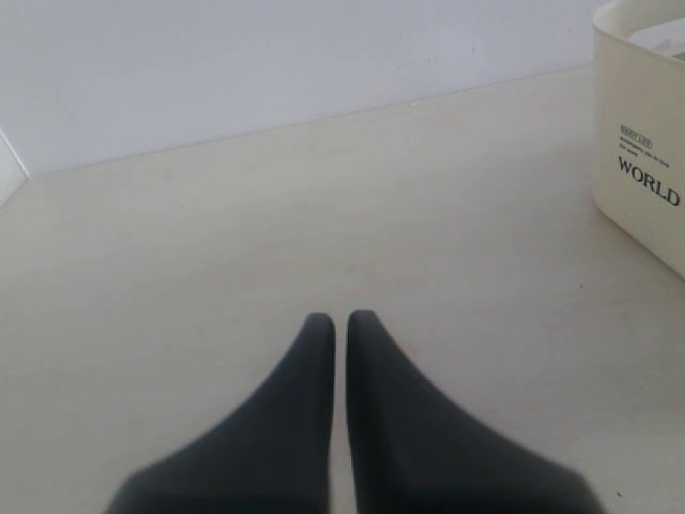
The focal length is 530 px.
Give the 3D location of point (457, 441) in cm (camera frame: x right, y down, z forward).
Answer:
(1.5, 2.6, 6.6)

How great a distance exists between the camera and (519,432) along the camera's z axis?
0.803 feet

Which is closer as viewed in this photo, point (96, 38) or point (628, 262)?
point (628, 262)

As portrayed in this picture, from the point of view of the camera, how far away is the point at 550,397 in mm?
255

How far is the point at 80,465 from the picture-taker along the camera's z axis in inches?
10.81

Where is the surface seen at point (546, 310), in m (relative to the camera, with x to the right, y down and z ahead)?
(0.116, 0.043, 0.297)

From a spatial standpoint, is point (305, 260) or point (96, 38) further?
point (96, 38)

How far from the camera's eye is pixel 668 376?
0.252m

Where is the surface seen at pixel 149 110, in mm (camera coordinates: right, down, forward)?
(-190, -122, 527)

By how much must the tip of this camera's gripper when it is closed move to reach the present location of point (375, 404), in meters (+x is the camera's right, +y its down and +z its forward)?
(0.003, -0.007, -0.042)

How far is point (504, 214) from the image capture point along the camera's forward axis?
14.65 inches

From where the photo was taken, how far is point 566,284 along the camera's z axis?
31.0 centimetres

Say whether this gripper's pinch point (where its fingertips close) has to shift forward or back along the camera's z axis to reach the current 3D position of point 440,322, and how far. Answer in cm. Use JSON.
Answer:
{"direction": "forward", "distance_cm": 18.4}

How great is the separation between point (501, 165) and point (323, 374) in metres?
0.368

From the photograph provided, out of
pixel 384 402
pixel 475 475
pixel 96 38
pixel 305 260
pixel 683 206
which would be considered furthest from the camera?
pixel 96 38

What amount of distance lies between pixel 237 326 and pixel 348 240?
10.2cm

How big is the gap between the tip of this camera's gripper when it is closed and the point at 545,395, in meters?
0.174

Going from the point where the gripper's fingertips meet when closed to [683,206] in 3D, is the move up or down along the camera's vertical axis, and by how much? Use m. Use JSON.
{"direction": "up", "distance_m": 0.045}

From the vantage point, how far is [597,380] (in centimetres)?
25.7

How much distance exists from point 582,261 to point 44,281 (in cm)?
38.9

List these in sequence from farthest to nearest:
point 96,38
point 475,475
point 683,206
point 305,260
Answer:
point 96,38
point 305,260
point 683,206
point 475,475

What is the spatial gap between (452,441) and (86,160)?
57.4 centimetres

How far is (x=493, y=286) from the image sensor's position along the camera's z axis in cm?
31.9

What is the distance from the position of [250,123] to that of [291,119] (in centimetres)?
4.2

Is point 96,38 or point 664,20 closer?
point 664,20

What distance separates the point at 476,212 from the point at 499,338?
118 mm

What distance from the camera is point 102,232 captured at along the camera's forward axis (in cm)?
45.7
